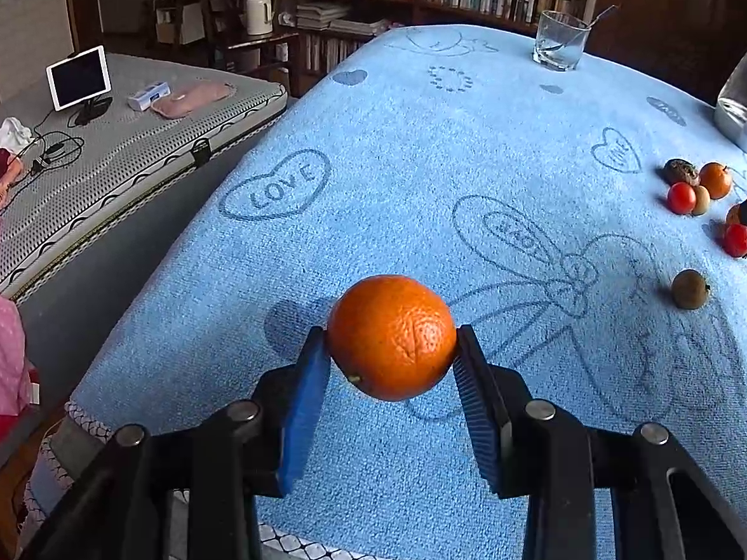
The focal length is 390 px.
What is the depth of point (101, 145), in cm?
87.4
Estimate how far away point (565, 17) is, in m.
0.47
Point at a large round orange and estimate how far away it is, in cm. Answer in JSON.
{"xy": [389, 328], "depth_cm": 10.2}
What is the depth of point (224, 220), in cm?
21.4
